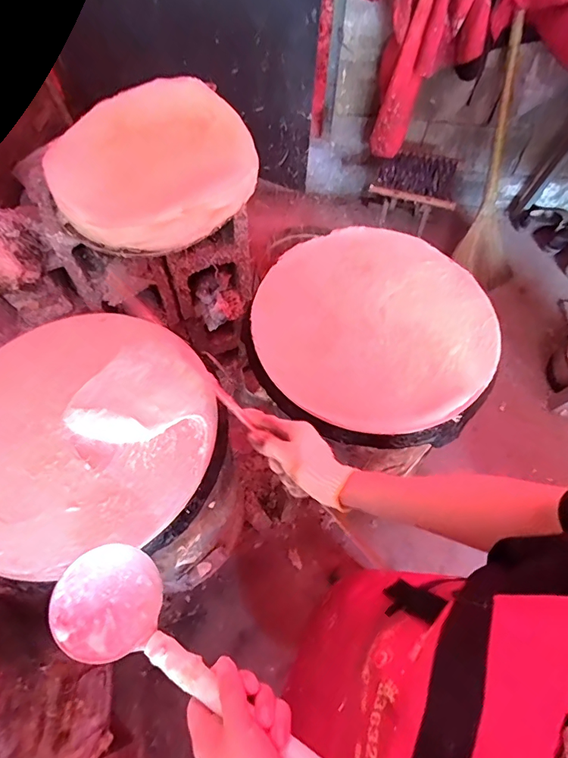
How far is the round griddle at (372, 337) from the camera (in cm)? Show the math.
Edge pixels: (244, 337), (500, 337)
Actual size: about 40.1 cm
Size in pixels = 500 - 244 = 256 px
Focal length: about 440 px
Depth = focal length * actual size / size in pixels = 440 * 40.1 / 256 = 68.9 cm
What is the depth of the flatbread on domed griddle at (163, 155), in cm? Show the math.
Edge pixels: (41, 164), (258, 164)
Actual size: about 40.2 cm
Size in pixels = 258 - 41 = 217 px
Depth = focal length * actual size / size in pixels = 440 * 40.2 / 217 = 81.5 cm
